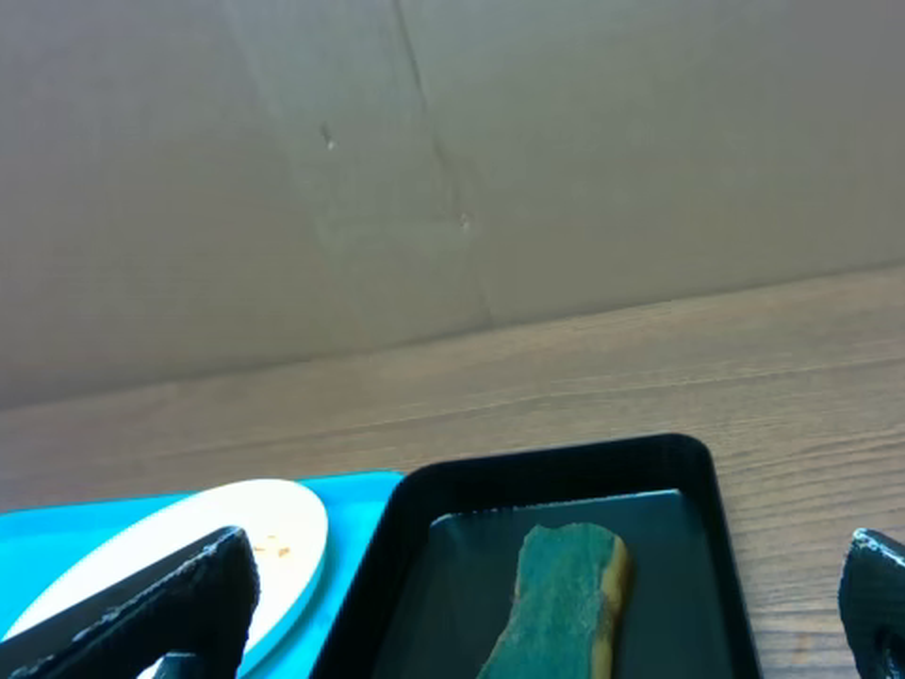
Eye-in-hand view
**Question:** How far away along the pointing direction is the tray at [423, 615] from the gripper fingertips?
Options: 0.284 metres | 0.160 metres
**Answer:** 0.160 metres

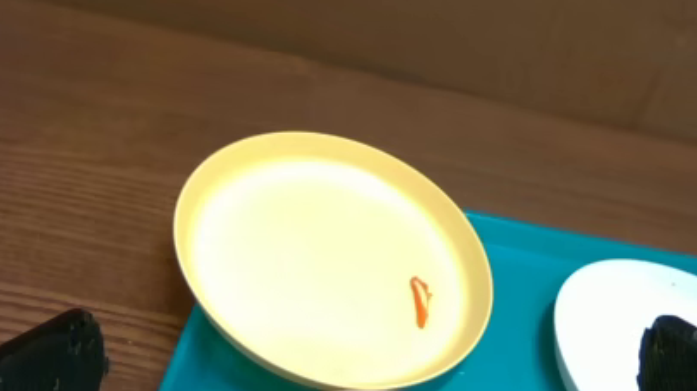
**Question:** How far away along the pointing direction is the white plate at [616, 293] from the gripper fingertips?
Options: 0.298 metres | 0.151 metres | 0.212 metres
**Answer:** 0.212 metres

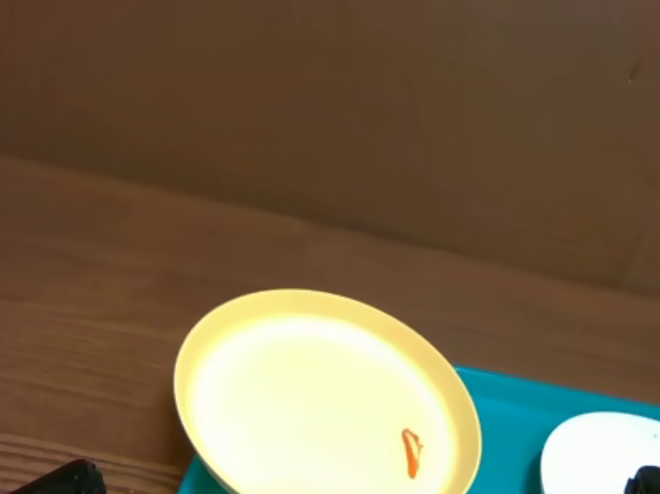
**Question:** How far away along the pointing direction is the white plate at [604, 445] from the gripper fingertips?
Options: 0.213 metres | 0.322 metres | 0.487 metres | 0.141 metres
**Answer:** 0.213 metres

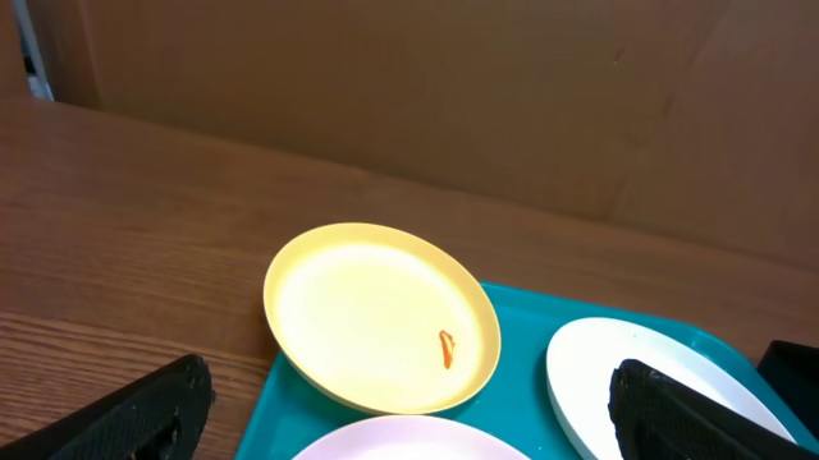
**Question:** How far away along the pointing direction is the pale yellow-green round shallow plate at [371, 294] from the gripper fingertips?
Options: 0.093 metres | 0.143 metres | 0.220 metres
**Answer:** 0.220 metres

